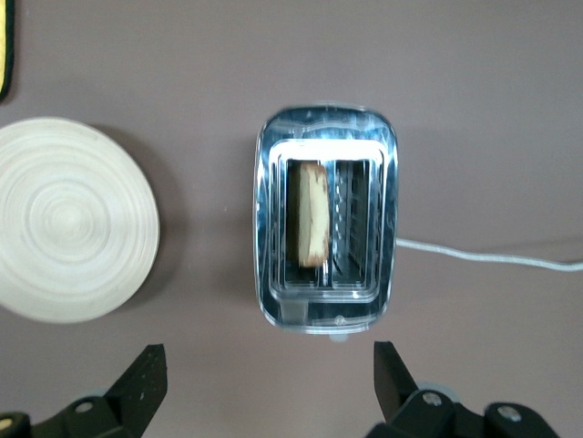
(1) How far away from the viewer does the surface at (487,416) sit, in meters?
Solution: 0.097 m
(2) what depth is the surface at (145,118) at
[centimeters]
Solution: 53.6 cm
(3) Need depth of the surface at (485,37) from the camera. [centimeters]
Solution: 52.5 cm
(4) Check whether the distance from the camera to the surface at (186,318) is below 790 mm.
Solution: Yes
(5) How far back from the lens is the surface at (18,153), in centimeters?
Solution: 50.9 cm
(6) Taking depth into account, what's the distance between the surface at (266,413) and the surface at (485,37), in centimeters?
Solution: 69.5 cm
